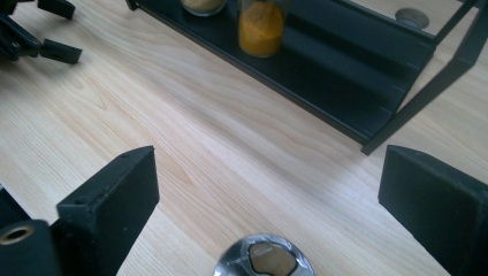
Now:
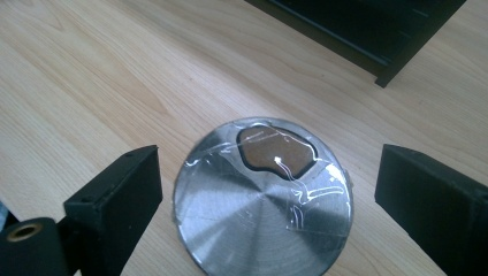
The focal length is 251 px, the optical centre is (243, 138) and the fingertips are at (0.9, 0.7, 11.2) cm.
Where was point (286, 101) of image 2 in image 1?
[286, 170]
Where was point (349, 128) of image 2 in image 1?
[338, 193]
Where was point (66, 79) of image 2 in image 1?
[109, 153]
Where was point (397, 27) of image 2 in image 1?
[378, 102]
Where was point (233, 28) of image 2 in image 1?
[242, 103]
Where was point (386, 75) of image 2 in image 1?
[370, 145]
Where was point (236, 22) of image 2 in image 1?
[245, 97]
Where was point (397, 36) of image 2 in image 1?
[377, 110]
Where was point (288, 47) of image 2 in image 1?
[288, 120]
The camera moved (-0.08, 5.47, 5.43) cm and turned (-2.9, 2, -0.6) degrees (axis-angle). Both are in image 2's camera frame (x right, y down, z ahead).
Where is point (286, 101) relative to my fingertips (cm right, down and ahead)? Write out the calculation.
Same point in image 1: (286, 170)
Lens distortion: small
Without the rotation = (286, 170) rotated by (2.9, -2, 0.6) degrees = (277, 157)
Shift in y = 157 - 101 = 56 px
Pixels from centre = 157 - 138 = 19 px
Depth = (focal length * move down - pixels from centre * move ahead) / shift = (251 * 5.47 - 19 * 5.43) / 56 = (1372.97 - 103.17) / 56 = 1269.8 / 56 = 22.7 cm
Right of the camera = (x - centre x) * depth / focal length = (286 - 243) * 22.7 / 251 = 3.9 cm
Down from the camera = (y - centre y) * depth / focal length = (101 - 138) * 22.7 / 251 = -3.3 cm
From the fingertips = (right, down, depth) - fingertips = (3.9, -3.3, 22.7) - (0.9, 0.7, 11.2) = (3.0, -4.0, 11.5) cm
Between the fingers? no
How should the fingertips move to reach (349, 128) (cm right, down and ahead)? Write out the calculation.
Same point in image 1: (338, 193)
Lens distortion: small
Without the rotation = (338, 193) rotated by (2.9, -2, 0.6) degrees = (327, 180)
Shift in y = 180 - 128 = 52 px
Pixels from centre = 180 - 138 = 42 px
Depth = (focal length * move down - pixels from centre * move ahead) / shift = (251 * 5.47 - 42 * 5.43) / 52 = (1372.97 - 228.06) / 52 = 1144.91 / 52 = 22.0 cm
Right of the camera = (x - centre x) * depth / focal length = (349 - 243) * 22.0 / 251 = 9.3 cm
Down from the camera = (y - centre y) * depth / focal length = (128 - 138) * 22.0 / 251 = -0.9 cm
From the fingertips = (right, down, depth) - fingertips = (9.3, -0.9, 22.0) - (0.9, 0.7, 11.2) = (8.4, -1.6, 10.8) cm
Between the fingers? no
